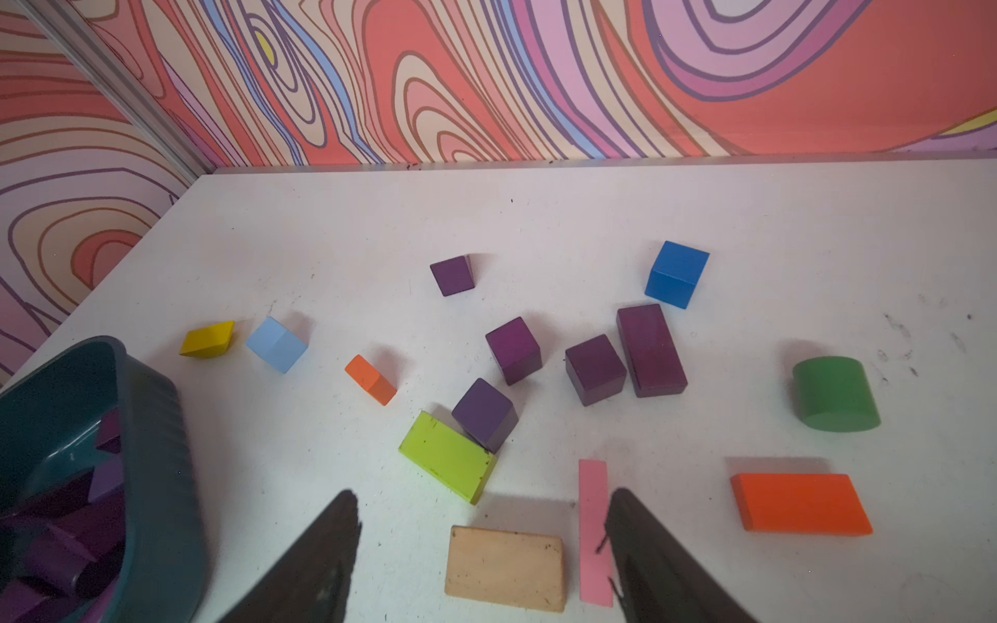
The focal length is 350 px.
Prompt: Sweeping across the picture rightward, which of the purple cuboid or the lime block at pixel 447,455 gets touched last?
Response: the purple cuboid

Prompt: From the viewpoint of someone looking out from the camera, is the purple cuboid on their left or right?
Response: right

